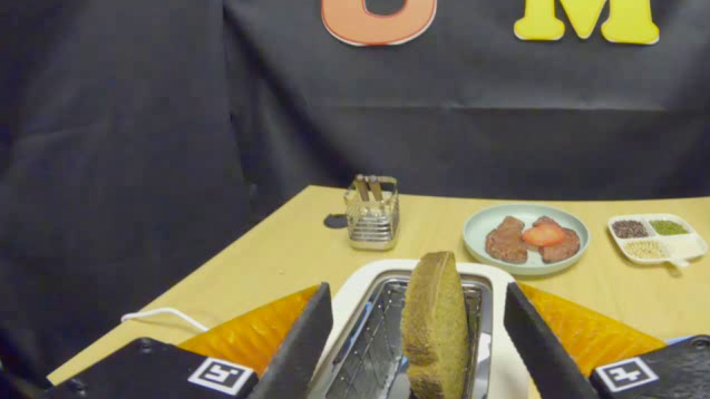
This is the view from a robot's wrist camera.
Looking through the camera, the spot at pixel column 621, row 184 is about 27.3 in away.
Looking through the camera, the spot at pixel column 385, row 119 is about 31.9 in away.
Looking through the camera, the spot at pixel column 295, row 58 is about 31.3 in away.
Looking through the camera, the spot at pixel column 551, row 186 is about 29.7 in away.
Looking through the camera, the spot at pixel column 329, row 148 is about 34.7 in away.
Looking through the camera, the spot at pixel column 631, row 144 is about 25.4 in away.
